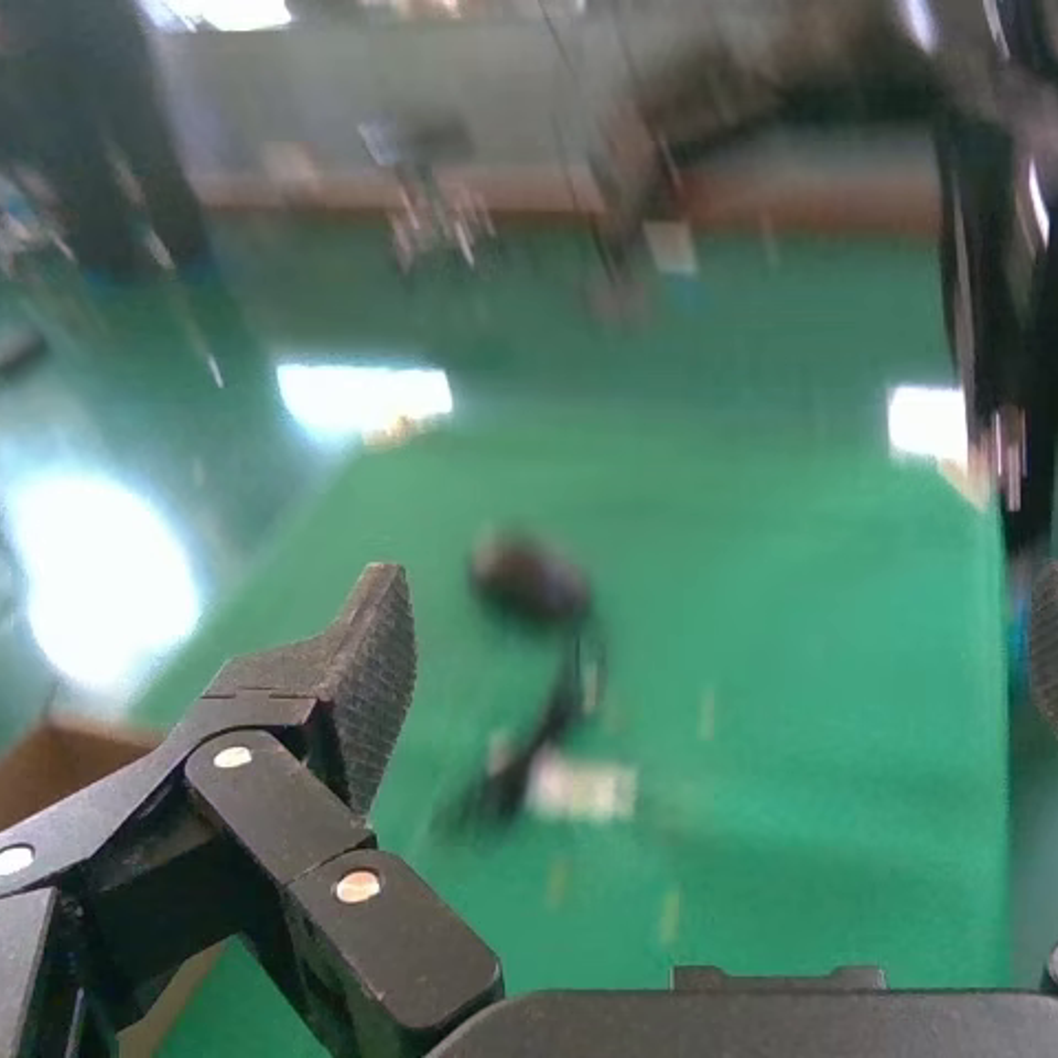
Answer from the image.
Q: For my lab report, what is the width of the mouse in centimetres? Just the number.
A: 5.9
